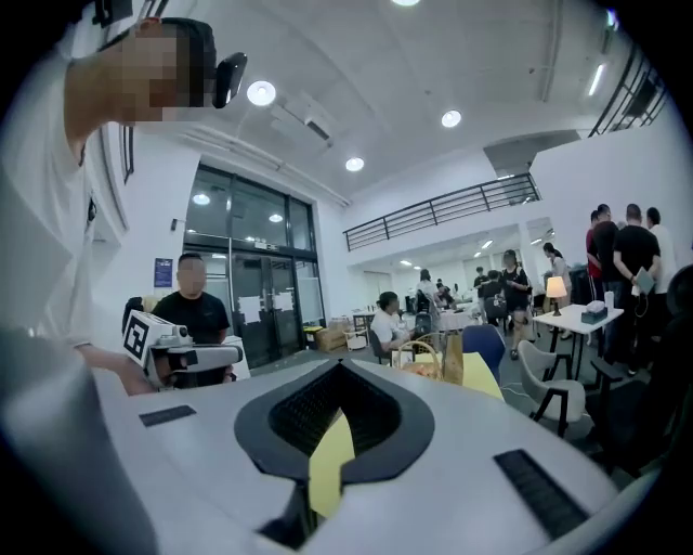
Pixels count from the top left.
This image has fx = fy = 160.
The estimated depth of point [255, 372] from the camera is 2.64 metres.
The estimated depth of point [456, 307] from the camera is 2.84 metres.
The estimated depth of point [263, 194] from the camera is 3.64 metres.
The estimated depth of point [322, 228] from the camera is 4.66 metres.
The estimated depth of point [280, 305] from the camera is 3.57 metres.
